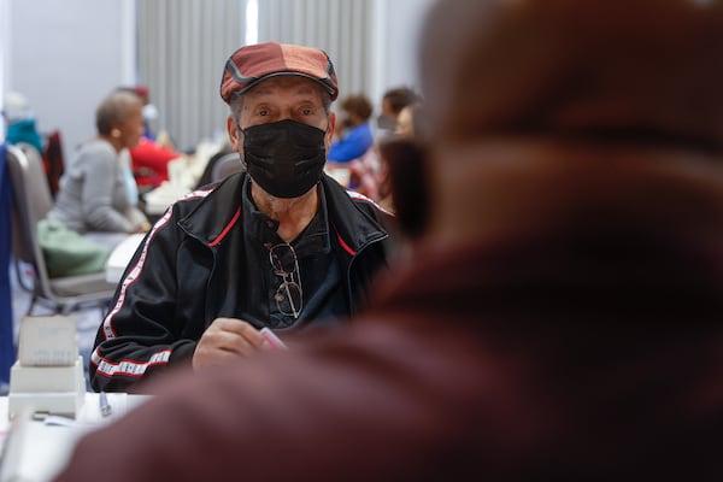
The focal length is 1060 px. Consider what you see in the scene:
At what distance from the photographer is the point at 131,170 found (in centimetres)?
699

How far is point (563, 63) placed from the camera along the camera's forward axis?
2.12 ft

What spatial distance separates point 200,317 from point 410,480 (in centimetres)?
146

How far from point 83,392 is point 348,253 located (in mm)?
582

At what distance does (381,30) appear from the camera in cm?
1151

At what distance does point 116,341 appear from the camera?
1.99 metres

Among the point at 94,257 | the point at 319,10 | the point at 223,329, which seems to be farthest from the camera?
the point at 319,10

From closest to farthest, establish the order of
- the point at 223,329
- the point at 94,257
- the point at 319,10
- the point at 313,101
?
the point at 223,329, the point at 313,101, the point at 94,257, the point at 319,10

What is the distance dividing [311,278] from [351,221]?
15 centimetres

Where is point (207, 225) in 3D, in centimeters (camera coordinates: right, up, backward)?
(-30, 3, -207)

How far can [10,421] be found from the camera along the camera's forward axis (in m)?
1.68

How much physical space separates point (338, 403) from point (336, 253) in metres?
1.48

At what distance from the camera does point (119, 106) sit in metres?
5.61

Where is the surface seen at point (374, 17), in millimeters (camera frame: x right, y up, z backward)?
(138, 2438, -11516)

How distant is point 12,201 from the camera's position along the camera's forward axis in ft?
13.4

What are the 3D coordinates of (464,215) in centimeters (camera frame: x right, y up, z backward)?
(7, 2, -68)

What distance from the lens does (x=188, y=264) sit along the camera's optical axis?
6.69 feet

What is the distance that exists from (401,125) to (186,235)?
1.93 metres

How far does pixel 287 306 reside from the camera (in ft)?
6.74

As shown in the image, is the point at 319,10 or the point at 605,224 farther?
the point at 319,10

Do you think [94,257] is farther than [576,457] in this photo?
Yes

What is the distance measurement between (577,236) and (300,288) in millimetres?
1454

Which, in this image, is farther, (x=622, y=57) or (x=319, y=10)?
(x=319, y=10)
